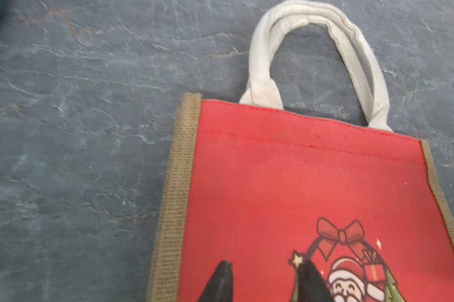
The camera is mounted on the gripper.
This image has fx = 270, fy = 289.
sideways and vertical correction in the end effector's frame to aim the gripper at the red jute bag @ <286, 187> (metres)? Right: 0.015 metres and down: 0.049 metres
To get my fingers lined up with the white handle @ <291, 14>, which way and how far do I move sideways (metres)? Right: 0.026 metres
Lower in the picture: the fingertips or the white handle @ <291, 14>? The fingertips
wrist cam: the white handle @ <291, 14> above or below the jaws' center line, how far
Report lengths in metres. Up: 0.053 metres
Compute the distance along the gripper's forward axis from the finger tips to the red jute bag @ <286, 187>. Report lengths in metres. 0.098 metres
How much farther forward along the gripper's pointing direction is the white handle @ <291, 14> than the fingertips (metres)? 0.233 metres
